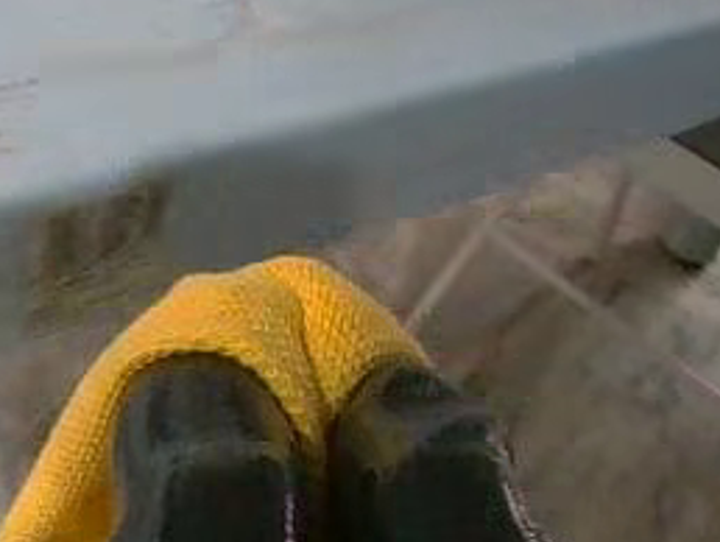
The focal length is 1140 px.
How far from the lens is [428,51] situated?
300 millimetres

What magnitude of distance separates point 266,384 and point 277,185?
0.579 ft

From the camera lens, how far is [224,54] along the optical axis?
0.271 metres

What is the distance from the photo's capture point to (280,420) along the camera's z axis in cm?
8.2

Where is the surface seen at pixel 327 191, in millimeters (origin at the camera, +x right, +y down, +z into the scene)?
(-8, -19, 274)

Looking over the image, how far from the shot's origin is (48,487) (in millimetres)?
101

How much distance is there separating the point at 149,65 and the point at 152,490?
200 mm

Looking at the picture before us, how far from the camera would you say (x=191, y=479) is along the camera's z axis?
69 millimetres

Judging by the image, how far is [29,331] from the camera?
22.7cm

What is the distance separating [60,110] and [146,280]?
0.133 ft

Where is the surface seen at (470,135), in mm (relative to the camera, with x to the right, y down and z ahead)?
(28, -35, 302)

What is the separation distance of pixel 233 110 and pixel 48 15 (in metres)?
0.052

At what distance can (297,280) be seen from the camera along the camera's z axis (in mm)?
104

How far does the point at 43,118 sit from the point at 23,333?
0.044 meters

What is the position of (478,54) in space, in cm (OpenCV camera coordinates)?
(3.0, -5.6, 30.6)

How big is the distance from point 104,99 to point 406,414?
0.177 meters

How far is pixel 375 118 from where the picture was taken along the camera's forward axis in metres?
0.273

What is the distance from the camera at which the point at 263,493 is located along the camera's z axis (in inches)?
2.69
